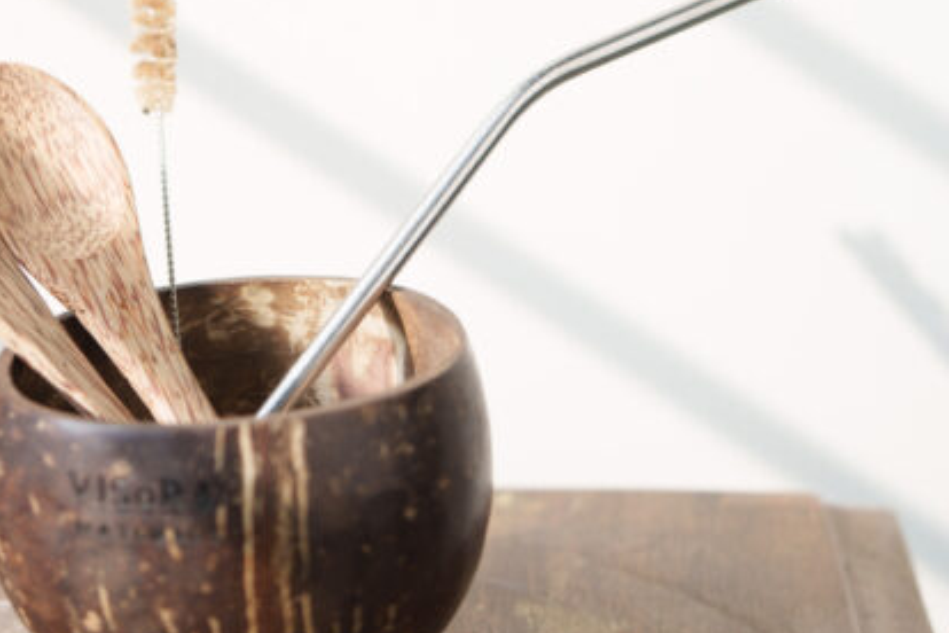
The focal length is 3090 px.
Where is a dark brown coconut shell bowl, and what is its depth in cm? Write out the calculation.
Position in the image: (248, 514)
Edge pixels: (10, 592), (487, 432)
Apparent span = √((487 − 10)² + (592 − 432)²) = 503 px
True span ≈ 12.0 cm
Depth = focal length × true span / apparent span = 3090 × 12.0 / 503 = 73.7 cm
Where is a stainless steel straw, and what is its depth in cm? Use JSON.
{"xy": [477, 159], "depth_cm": 79.0}
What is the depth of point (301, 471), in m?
0.73
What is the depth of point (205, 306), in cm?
84.6
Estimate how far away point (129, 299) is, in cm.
81.4
